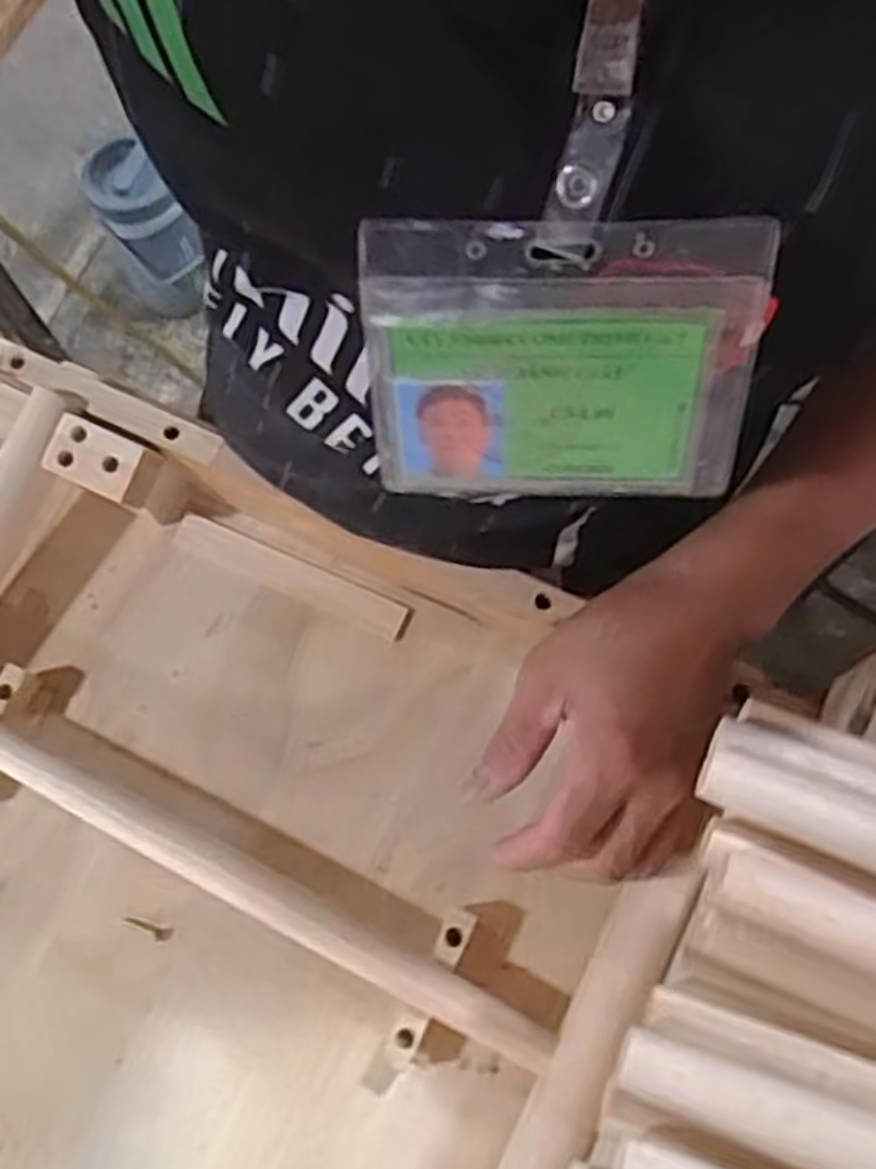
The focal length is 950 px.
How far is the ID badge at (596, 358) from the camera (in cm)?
25.7
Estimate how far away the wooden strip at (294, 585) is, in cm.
58.7
